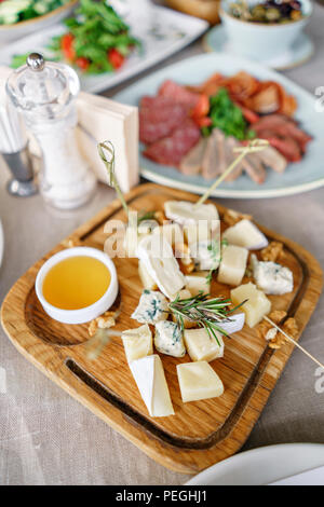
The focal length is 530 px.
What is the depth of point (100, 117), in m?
0.449
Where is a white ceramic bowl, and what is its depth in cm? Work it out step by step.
Position in the image: (88, 310)
Edges: (48, 314), (110, 259)
Apparent span = √((110 - 48)² + (314 - 259)²) = 83 px
True span ≈ 6.2 cm
Distance = focal length × true span / apparent span = 530 × 6.2 / 83 = 39.6 cm
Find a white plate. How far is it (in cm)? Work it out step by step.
Position in the image: (275, 63)
Edges: (204, 40), (310, 56)
Apparent span = √((310 - 204)² + (56 - 40)²) = 107 px
True span ≈ 13.4 cm
Distance = focal length × true span / apparent span = 530 × 13.4 / 107 = 66.4 cm
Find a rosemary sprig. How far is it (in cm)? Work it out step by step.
Position in the image: (203, 313)
Edges: (169, 306), (230, 318)
Apparent span = √((230 - 169)² + (318 - 306)²) = 62 px
True span ≈ 4.5 cm
Distance = focal length × true span / apparent span = 530 × 4.5 / 62 = 38.5 cm
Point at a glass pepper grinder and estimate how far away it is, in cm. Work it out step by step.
Position in the image: (53, 128)
Edges: (34, 53), (75, 207)
Apparent span = √((75 - 34)² + (207 - 53)²) = 159 px
True span ≈ 12.9 cm
Distance = focal length × true span / apparent span = 530 × 12.9 / 159 = 43.0 cm
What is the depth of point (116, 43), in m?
0.628
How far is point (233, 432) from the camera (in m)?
0.355
